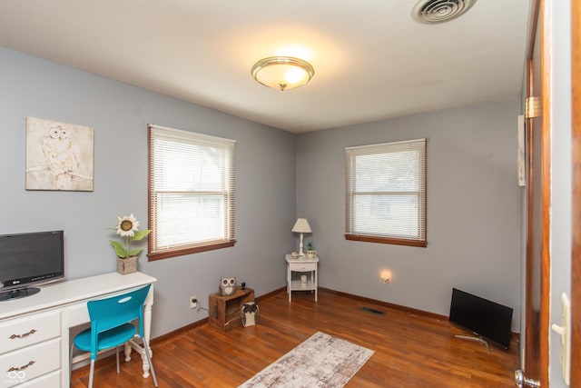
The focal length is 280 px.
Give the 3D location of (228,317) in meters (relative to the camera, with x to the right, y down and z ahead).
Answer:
(-0.72, 1.43, 3.30)

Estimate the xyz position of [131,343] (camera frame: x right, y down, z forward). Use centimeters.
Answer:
(-145, 135, 258)

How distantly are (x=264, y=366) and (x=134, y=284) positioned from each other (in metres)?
1.31

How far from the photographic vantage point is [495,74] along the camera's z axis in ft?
8.14

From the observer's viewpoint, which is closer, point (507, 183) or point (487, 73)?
point (487, 73)

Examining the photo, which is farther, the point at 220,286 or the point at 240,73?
the point at 220,286

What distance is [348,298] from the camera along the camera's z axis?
13.7ft

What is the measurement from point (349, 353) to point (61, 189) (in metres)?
2.90

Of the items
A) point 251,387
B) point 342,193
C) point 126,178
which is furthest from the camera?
point 342,193

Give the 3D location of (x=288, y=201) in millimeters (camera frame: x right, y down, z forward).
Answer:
(-37, 118, 4629)

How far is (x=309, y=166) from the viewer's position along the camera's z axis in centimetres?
466

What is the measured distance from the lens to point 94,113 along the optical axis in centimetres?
250

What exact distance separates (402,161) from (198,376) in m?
3.28

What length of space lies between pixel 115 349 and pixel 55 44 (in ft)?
8.30

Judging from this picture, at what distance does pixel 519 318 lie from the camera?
2.95 m

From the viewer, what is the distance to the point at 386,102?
3.19 meters

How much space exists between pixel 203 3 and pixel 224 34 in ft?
0.99

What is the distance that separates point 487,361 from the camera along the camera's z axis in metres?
2.59

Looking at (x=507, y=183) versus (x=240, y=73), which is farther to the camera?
(x=507, y=183)

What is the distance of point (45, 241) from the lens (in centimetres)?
210

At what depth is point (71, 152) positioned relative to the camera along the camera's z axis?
2342 mm

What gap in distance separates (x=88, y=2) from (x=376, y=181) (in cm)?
345

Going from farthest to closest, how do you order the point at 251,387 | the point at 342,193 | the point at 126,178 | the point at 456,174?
the point at 342,193 > the point at 456,174 > the point at 126,178 > the point at 251,387
